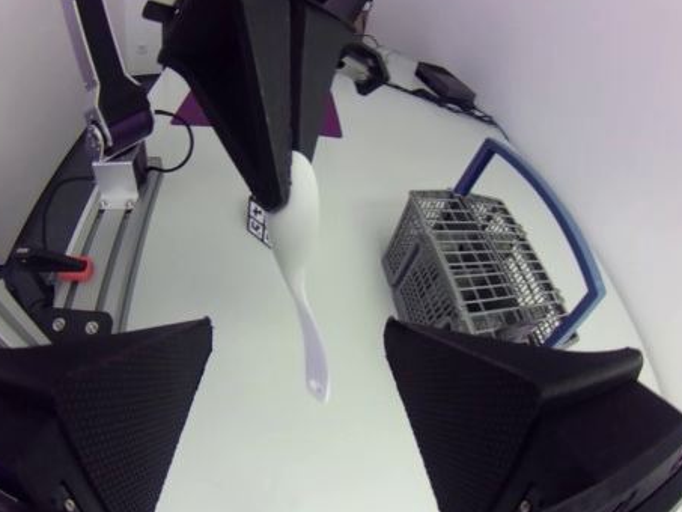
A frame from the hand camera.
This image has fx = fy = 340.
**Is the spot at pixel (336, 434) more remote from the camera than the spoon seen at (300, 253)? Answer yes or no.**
Yes

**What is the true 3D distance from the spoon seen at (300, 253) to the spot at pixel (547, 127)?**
94 centimeters

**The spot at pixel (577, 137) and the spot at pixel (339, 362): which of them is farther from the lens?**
The spot at pixel (577, 137)

